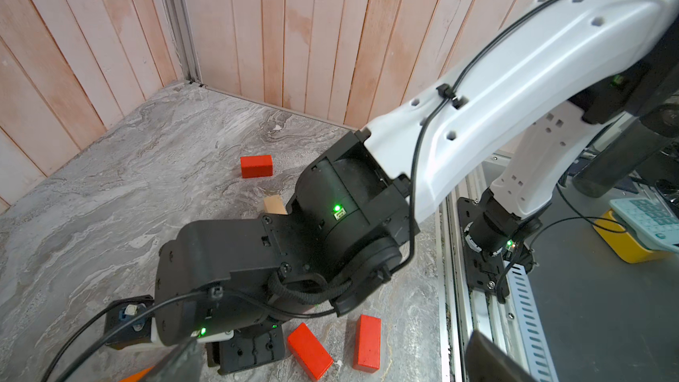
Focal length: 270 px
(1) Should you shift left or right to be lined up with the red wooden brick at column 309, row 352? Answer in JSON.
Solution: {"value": "left"}
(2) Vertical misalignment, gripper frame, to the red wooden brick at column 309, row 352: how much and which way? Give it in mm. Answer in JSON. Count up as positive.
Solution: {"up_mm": -230}
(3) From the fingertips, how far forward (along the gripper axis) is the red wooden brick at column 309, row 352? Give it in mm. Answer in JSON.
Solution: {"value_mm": 152}
